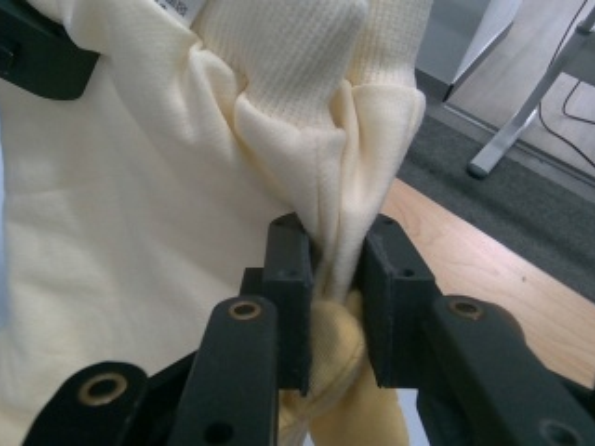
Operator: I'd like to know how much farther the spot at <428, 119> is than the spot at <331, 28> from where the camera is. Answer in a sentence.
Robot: Depth difference is 1.4 m.
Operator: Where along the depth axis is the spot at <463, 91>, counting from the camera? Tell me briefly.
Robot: Close to 1.6 m.
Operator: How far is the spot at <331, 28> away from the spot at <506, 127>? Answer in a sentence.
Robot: I'd say 1.6 m.
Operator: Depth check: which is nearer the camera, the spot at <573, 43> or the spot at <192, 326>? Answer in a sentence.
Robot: That would be the spot at <192, 326>.
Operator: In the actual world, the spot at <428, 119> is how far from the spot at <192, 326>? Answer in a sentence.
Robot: My estimate is 1.5 m.
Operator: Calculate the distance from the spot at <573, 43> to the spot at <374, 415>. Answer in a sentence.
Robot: The distance is about 1.6 m.
